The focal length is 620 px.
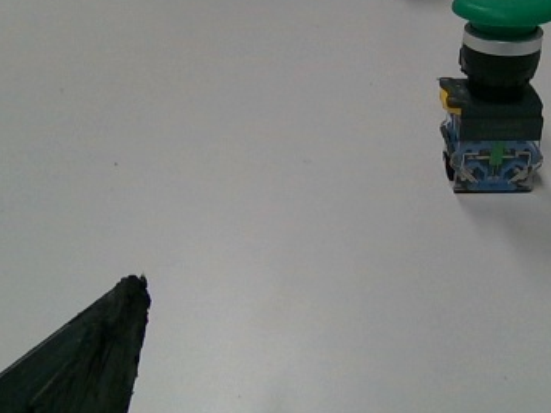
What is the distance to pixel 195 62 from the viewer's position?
0.384m

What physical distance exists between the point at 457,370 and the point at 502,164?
0.090 metres

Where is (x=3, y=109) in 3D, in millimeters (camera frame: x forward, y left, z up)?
(346, 146, 53)

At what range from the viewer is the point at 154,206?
0.861 ft

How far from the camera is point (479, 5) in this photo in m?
0.206

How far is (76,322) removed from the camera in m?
0.091

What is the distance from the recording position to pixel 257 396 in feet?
0.594

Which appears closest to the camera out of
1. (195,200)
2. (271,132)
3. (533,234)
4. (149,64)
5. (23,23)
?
(533,234)

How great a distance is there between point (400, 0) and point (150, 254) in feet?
1.042

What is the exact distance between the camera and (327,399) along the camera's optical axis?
0.178 metres

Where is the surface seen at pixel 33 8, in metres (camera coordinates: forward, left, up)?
(0.483, 0.185, 0.153)

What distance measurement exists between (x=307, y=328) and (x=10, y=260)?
0.117m

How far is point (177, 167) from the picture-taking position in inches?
11.22

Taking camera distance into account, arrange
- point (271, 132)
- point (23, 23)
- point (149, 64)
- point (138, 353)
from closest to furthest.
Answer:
point (138, 353) → point (271, 132) → point (149, 64) → point (23, 23)

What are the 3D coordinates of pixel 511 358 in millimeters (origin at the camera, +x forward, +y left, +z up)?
(183, -72, -46)

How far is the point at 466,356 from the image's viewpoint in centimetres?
18.6

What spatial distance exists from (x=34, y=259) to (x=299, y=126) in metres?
0.136

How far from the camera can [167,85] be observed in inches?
14.10

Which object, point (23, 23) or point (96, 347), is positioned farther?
point (23, 23)

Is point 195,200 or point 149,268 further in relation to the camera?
point 195,200

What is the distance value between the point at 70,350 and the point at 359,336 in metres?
0.126

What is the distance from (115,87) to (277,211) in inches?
6.29

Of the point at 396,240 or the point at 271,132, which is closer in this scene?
the point at 396,240
